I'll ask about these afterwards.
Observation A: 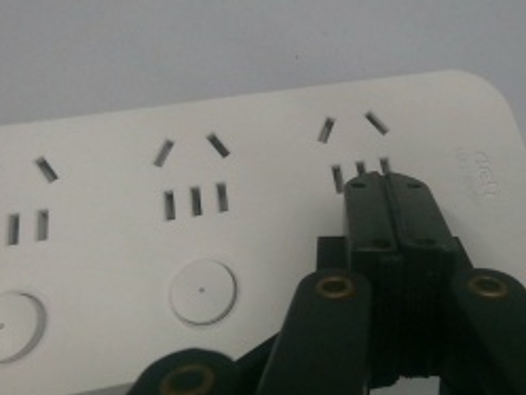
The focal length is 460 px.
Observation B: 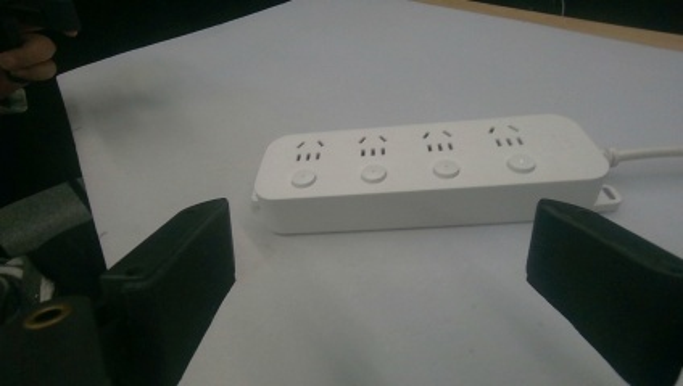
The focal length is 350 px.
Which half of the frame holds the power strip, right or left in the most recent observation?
right
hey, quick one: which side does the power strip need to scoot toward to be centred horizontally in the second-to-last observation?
right
